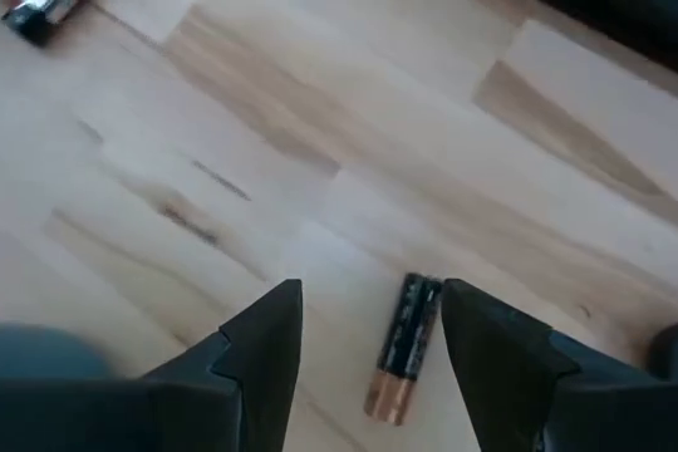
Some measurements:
Which border of the frame, left or right, lies nearest the black-and-silver battery at (29,25)? Format: JSON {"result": "left"}
If a robot used the dark battery at (399,359)'s position as its estimate of where the black-and-silver battery at (29,25) is, which way would that estimate be off in the image, right or left? Format: JSON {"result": "right"}
